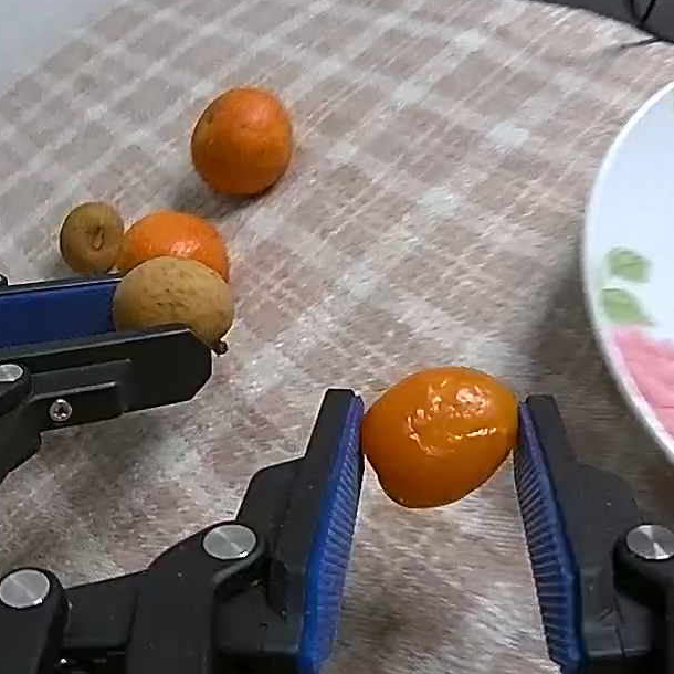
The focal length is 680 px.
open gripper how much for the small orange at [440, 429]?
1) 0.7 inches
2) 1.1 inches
2
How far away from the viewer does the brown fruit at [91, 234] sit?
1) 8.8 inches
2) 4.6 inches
1
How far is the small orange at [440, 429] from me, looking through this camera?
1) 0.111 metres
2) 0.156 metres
1
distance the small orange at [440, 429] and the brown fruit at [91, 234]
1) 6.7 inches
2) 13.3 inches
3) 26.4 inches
1
